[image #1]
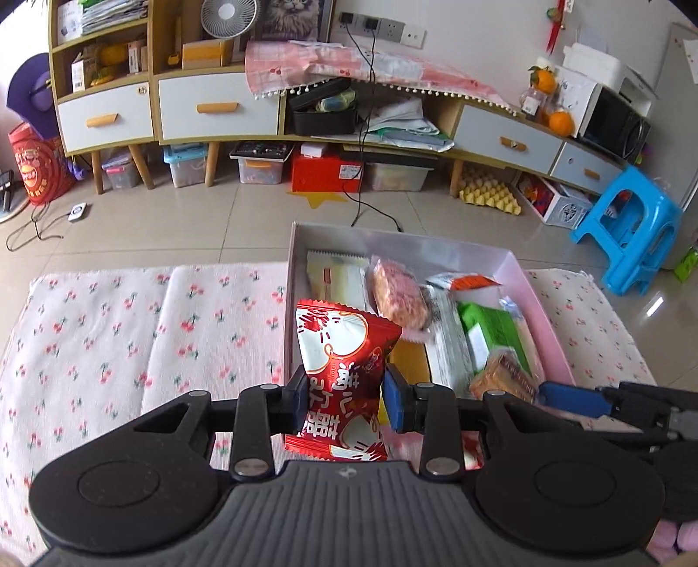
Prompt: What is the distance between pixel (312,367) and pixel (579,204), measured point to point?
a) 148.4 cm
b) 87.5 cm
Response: a

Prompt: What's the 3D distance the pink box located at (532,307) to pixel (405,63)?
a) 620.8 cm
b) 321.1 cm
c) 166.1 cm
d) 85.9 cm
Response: d

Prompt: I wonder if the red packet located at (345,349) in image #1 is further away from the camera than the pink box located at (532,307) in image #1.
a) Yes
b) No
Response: b

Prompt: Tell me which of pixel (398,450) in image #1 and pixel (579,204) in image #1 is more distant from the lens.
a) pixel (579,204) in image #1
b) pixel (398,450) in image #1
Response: a

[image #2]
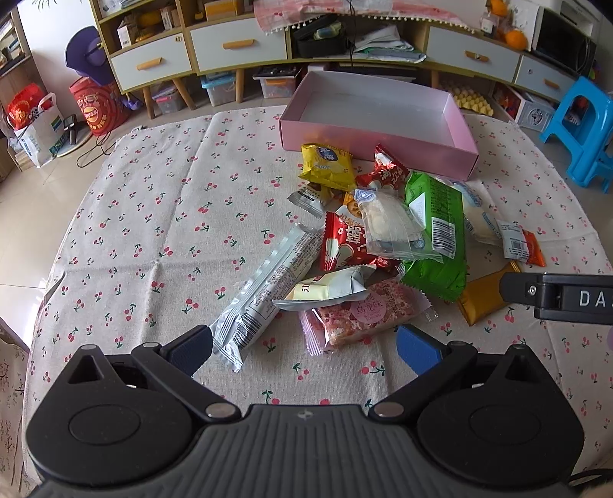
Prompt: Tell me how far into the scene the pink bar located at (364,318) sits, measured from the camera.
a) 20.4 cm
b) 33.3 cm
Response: a

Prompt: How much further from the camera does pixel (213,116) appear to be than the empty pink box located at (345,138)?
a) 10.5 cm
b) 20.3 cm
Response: a

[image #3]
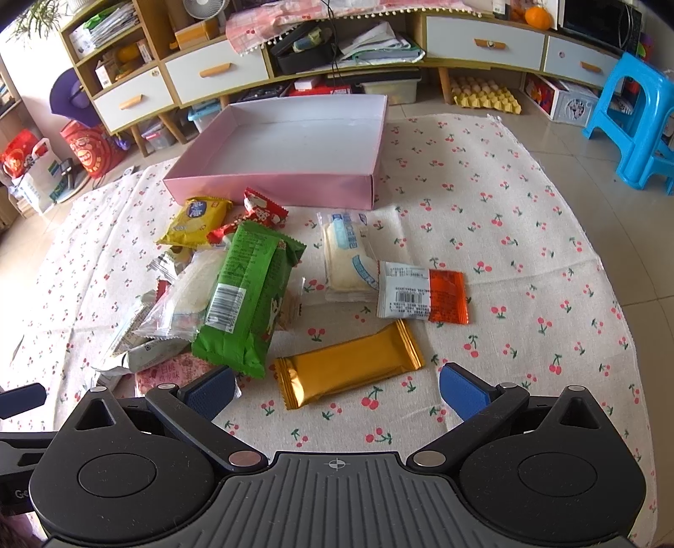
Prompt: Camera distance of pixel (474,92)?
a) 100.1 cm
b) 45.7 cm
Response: a

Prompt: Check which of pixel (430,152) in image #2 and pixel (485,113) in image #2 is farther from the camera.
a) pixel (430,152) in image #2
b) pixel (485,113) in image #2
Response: b

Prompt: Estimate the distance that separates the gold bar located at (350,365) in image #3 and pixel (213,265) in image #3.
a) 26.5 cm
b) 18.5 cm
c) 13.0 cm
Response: c

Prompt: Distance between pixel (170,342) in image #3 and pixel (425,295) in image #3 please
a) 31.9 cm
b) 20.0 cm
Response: b

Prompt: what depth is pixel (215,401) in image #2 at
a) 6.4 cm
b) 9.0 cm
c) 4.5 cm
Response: a

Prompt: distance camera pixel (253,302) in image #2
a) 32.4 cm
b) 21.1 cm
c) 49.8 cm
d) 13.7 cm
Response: b

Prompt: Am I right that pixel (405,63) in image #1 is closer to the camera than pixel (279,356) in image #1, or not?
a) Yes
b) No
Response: b

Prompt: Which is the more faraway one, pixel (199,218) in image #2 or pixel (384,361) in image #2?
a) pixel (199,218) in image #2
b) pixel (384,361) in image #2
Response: a

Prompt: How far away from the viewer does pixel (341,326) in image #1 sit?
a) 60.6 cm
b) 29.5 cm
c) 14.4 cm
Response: c

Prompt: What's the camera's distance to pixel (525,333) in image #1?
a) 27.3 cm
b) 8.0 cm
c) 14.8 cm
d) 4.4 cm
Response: a

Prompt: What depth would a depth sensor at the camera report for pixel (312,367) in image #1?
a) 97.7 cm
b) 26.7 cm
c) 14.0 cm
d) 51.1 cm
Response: c

